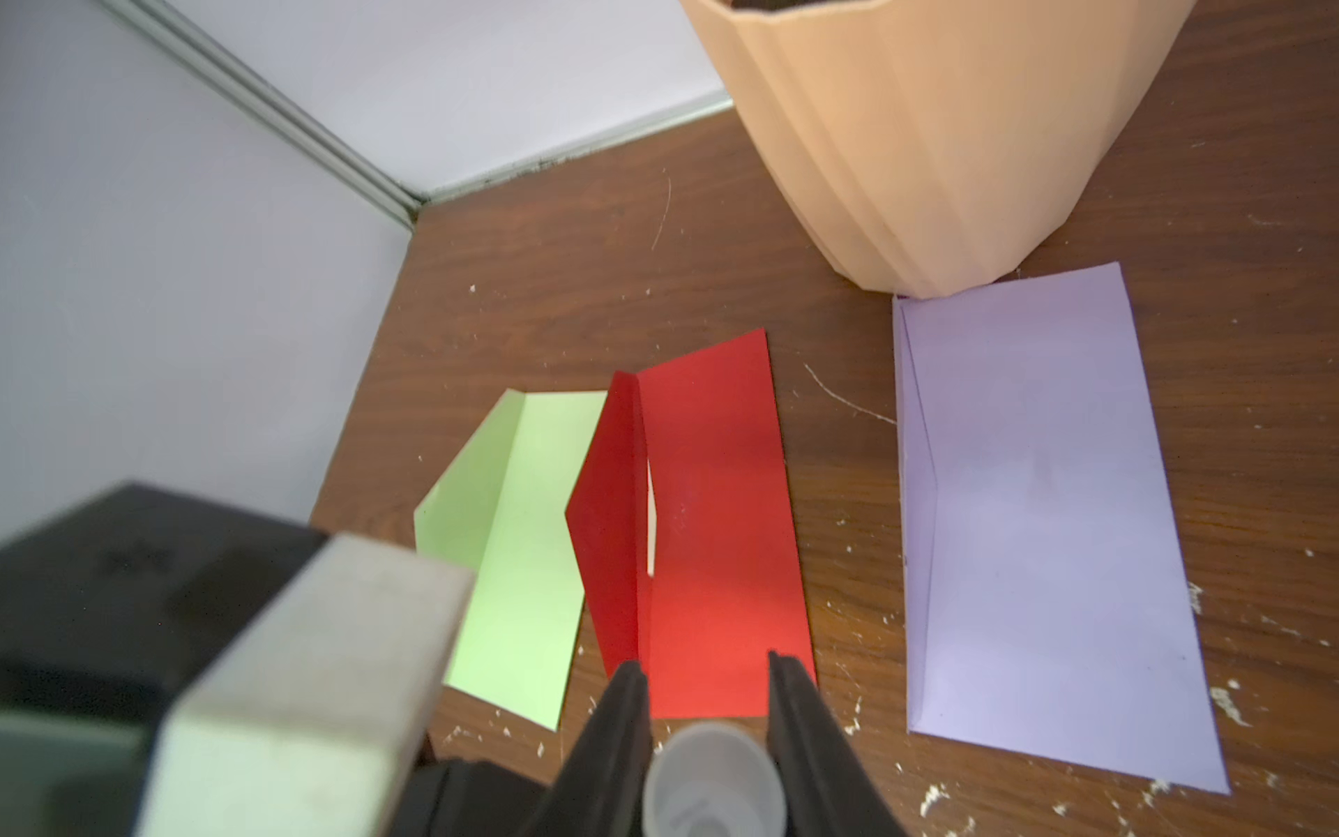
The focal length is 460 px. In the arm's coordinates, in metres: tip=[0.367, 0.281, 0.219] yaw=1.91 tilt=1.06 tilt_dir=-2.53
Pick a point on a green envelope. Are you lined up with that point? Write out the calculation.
Green envelope: pixel (521, 550)
Where the gripper would land if it went straight down: (692, 686)
Gap right in the image ≈ -0.251 m
Gap up in the image ≈ 0.106 m
Image right, in the arm's axes = (cos(yaw), sin(yaw)) = (cos(1.91), sin(1.91)) = (-0.333, 0.943)
Image up, in the arm's axes = (-sin(yaw), cos(yaw)) = (-0.943, -0.333)
Move = gap right × image right + gap up × image up = -0.251 × (-0.333, 0.943) + 0.106 × (-0.943, -0.333) = (-0.016, -0.272) m
New position = tip + move = (0.367, 0.281) + (-0.016, -0.272) = (0.351, 0.009) m
Length of the move = √((-0.016)² + (-0.272)²) = 0.272 m
Lined up (within 0.02 m)? 0.272 ≥ 0.02, so no
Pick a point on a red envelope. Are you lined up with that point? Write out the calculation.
Red envelope: pixel (718, 521)
Where the gripper would land if it went straight down: (692, 686)
Gap right in the image ≈ -0.068 m (measured parallel to the ground, though from here the point appears right of the landing spot)
Gap up in the image ≈ 0.104 m
Image right, in the arm's axes = (cos(yaw), sin(yaw)) = (cos(1.91), sin(1.91)) = (-0.333, 0.943)
Image up, in the arm's axes = (-sin(yaw), cos(yaw)) = (-0.943, -0.333)
Move = gap right × image right + gap up × image up = -0.068 × (-0.333, 0.943) + 0.104 × (-0.943, -0.333) = (-0.075, -0.099) m
New position = tip + move = (0.367, 0.281) + (-0.075, -0.099) = (0.292, 0.182) m
Length of the move = √((-0.075)² + (-0.099)²) = 0.124 m
Lined up (within 0.02 m)? 0.124 ≥ 0.02, so no
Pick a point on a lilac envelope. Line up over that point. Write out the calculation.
Lilac envelope: pixel (1035, 521)
Where the gripper would land if it went straight down: (692, 686)
Gap right in the image ≈ 0.107 m
Gap up in the image ≈ 0.079 m
Image right, in the arm's axes = (cos(yaw), sin(yaw)) = (cos(1.91), sin(1.91)) = (-0.333, 0.943)
Image up, in the arm's axes = (-sin(yaw), cos(yaw)) = (-0.943, -0.333)
Move = gap right × image right + gap up × image up = 0.107 × (-0.333, 0.943) + 0.079 × (-0.943, -0.333) = (-0.110, 0.075) m
New position = tip + move = (0.367, 0.281) + (-0.110, 0.075) = (0.257, 0.356) m
Length of the move = √((-0.110)² + 0.075²) = 0.133 m
Lined up before the move (within 0.02 m)? 0.133 ≥ 0.02, so no
